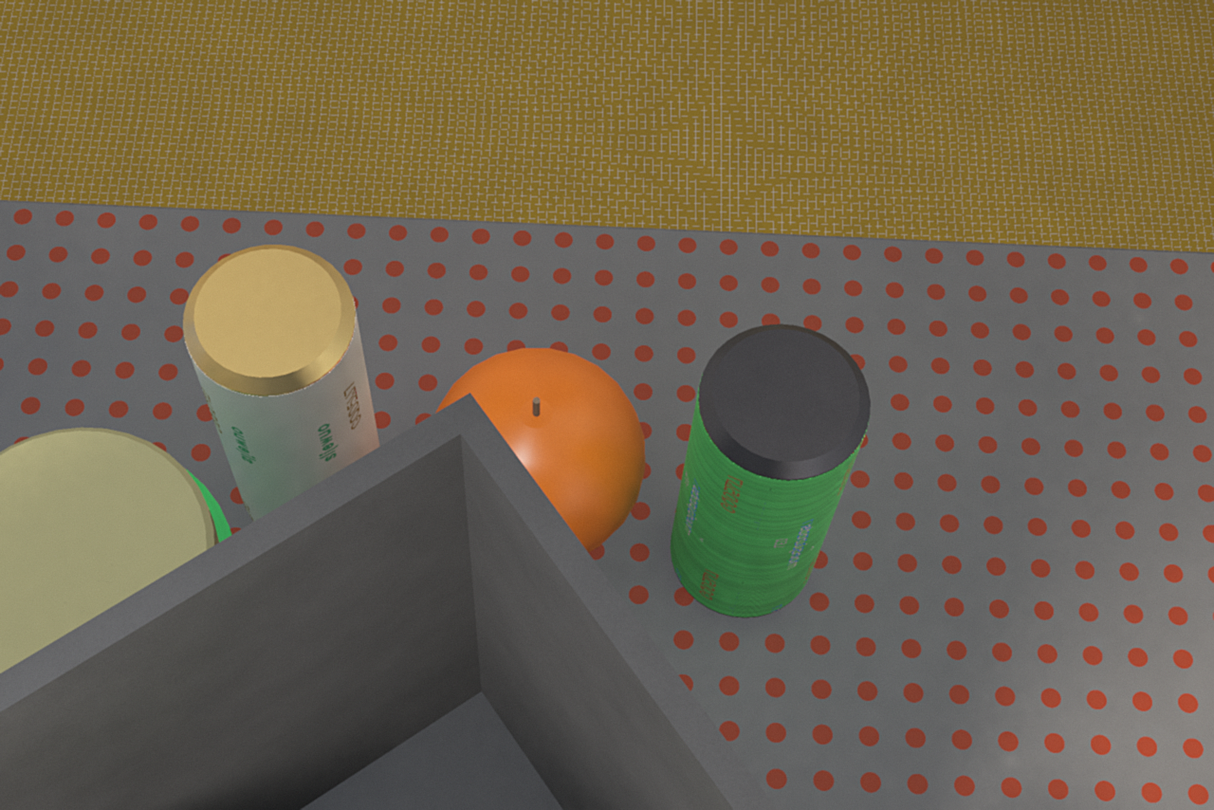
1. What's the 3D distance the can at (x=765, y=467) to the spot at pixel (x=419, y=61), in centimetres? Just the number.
139.7
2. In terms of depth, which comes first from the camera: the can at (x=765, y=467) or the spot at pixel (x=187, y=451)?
can at (x=765, y=467)
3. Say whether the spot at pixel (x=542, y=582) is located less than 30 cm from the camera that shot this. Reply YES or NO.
NO
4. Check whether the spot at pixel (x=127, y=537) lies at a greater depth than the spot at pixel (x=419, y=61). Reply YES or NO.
NO
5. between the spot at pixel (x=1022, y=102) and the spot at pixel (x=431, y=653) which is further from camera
spot at pixel (x=1022, y=102)
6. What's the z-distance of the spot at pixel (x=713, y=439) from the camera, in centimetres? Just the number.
55.7
